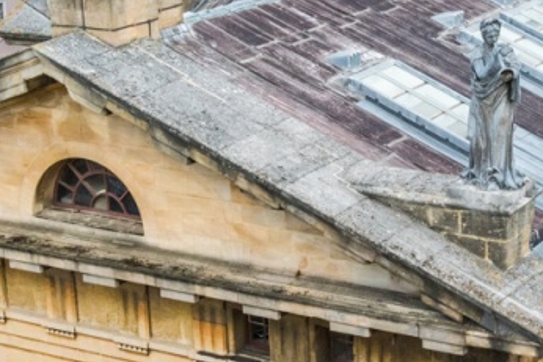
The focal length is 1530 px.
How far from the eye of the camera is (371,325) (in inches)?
761

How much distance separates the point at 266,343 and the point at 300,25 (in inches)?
252

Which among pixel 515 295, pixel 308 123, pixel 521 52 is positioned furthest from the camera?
pixel 521 52

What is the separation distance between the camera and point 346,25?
26.2 metres

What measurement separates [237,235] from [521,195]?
400 centimetres

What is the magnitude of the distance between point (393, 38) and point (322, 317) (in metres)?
8.06

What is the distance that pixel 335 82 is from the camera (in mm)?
24138

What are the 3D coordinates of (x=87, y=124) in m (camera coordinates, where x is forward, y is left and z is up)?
(21.46, 2.55, 0.79)

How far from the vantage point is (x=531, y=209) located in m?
19.2

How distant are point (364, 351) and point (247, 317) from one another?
6.64ft

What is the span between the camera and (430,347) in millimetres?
18916

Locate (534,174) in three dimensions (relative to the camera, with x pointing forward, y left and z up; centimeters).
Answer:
(2314, -400, 9)

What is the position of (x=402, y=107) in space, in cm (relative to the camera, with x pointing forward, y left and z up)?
(2383, -204, 115)

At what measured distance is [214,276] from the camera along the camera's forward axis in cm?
2060

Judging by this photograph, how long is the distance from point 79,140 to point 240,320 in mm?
3385

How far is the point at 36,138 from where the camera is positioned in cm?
2201

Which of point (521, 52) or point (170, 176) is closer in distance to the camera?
point (170, 176)

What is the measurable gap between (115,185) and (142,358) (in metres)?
2.61

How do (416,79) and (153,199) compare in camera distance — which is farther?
(416,79)

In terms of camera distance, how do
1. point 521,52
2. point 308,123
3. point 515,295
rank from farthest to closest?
point 521,52 → point 308,123 → point 515,295

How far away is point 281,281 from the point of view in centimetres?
2025

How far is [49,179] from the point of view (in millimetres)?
22350

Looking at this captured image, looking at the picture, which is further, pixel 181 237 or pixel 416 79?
pixel 416 79
